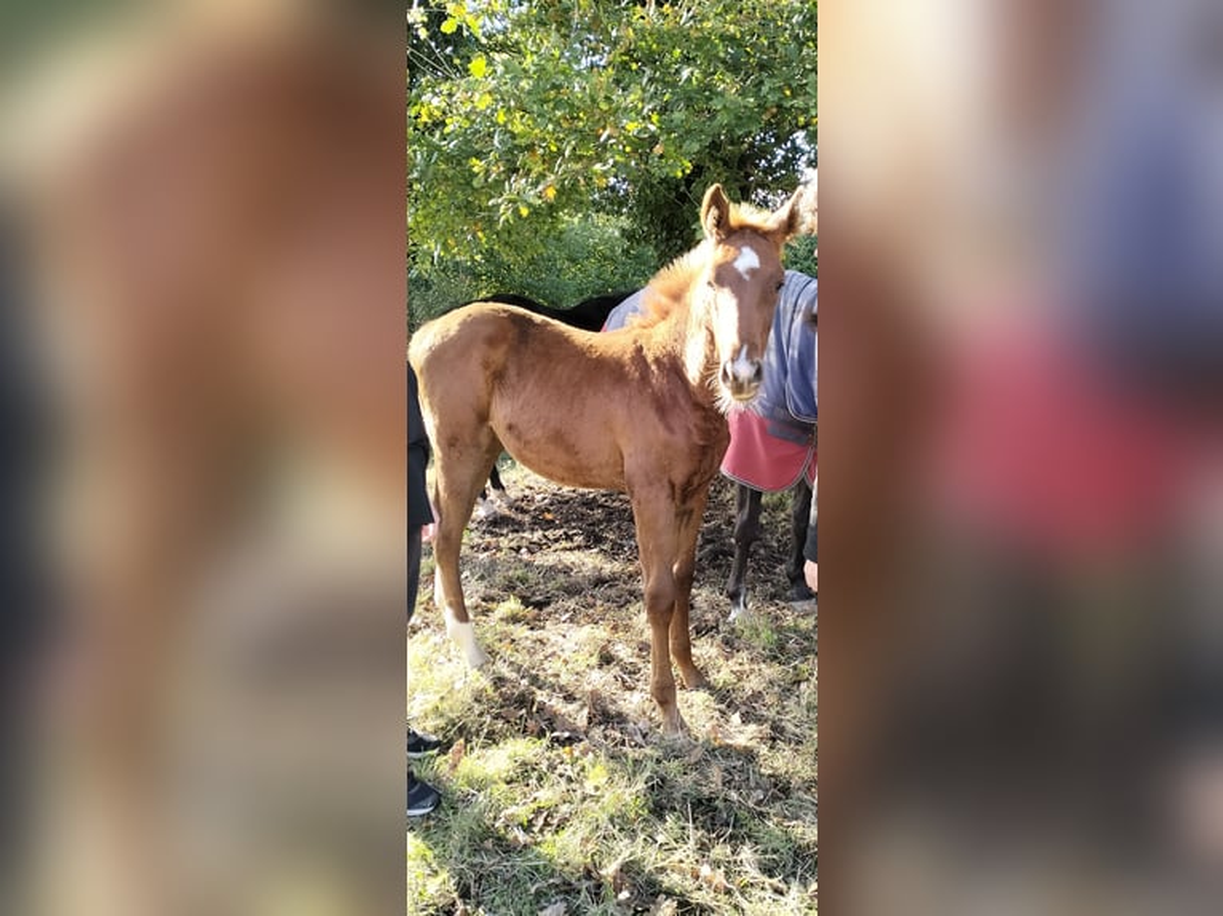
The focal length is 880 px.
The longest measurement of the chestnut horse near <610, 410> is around 1.48 meters.
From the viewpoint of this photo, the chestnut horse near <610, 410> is 2.37 meters away.
